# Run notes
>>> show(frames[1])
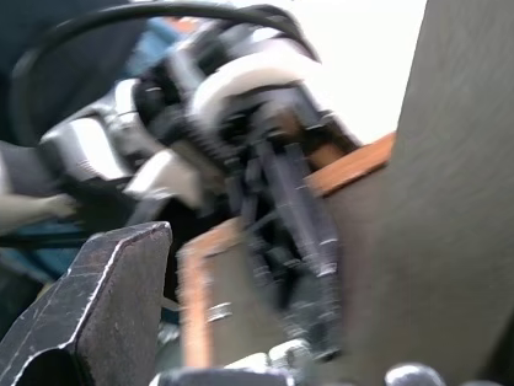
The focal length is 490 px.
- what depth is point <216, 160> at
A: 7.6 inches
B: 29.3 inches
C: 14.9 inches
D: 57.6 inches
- A
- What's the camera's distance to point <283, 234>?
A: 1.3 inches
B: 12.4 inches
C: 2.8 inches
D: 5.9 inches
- D
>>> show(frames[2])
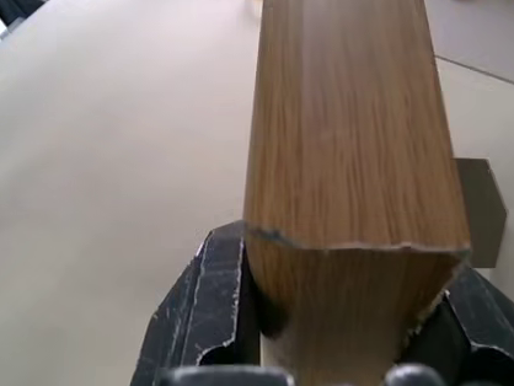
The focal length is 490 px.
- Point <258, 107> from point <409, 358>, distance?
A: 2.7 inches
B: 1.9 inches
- B
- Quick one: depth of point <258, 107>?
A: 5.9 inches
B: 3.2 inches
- B
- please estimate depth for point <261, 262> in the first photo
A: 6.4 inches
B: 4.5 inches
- A
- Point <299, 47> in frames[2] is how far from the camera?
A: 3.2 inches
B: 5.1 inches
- A
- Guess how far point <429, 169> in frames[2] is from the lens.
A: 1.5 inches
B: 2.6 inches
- B
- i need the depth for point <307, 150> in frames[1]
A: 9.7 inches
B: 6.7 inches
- B
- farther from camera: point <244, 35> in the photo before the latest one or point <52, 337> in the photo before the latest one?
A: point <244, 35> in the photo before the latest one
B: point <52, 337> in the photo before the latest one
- A
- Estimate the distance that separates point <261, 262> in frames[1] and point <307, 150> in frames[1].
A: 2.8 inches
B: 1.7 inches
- B
